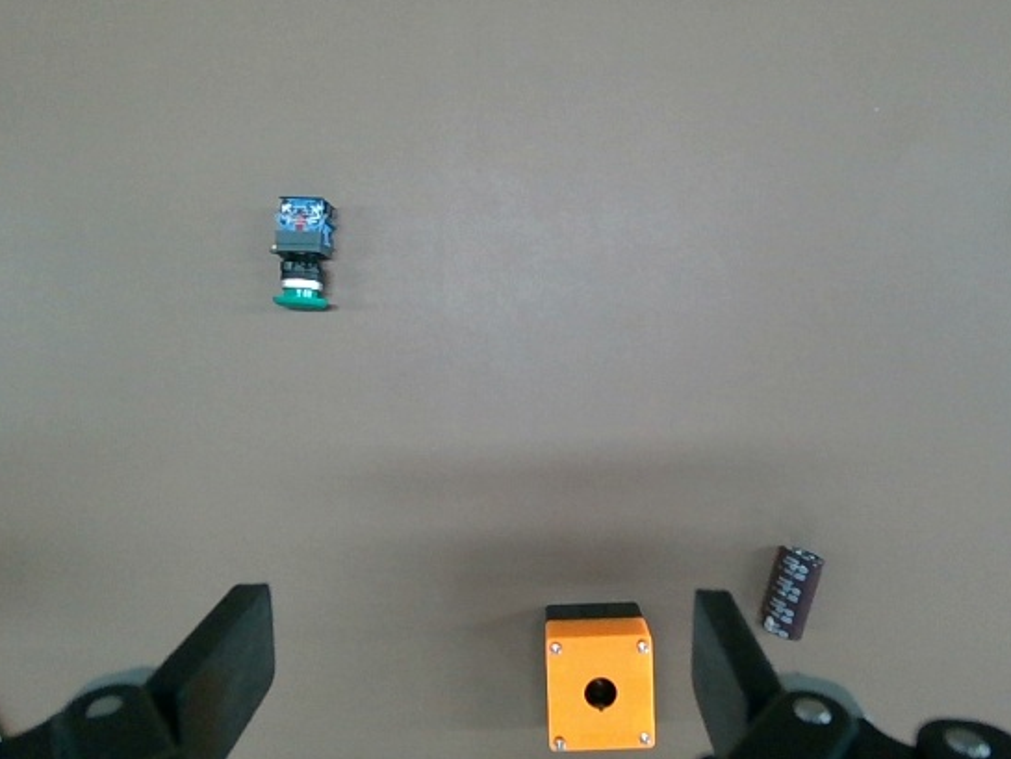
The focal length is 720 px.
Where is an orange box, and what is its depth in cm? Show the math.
Location: (600, 650)
Opposite edges: (548, 678), (652, 676)
Size in the image = sqrt((652 - 548)^2 + (678 - 676)^2) = 104 px
Real size: about 7.1 cm
Distance from the camera = focal length * real size / size in the image = 720 * 7.1 / 104 = 49.2 cm
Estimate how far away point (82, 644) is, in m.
0.55
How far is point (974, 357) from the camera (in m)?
0.54
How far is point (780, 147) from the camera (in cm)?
54.0
